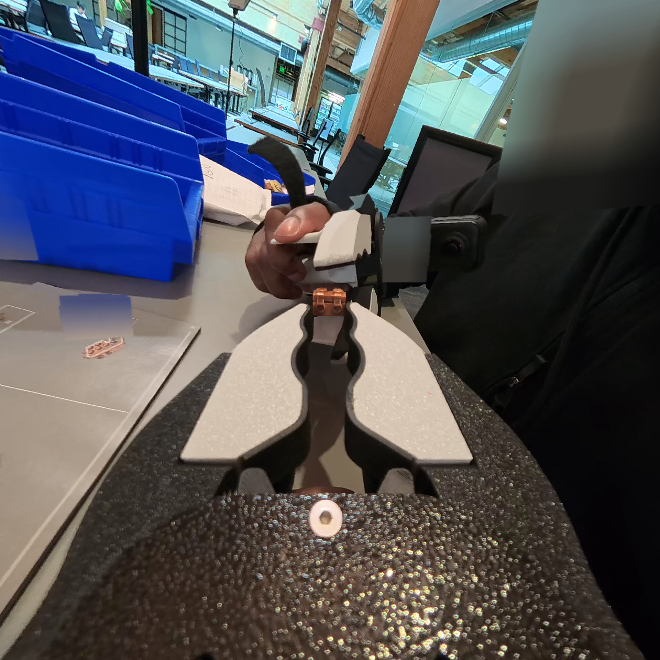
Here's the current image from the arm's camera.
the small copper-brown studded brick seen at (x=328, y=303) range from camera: 13.4 cm
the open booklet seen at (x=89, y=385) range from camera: 17.2 cm
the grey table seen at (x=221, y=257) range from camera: 35.5 cm
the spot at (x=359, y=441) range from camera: 7.0 cm
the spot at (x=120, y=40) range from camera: 451.2 cm
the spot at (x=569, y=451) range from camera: 19.7 cm
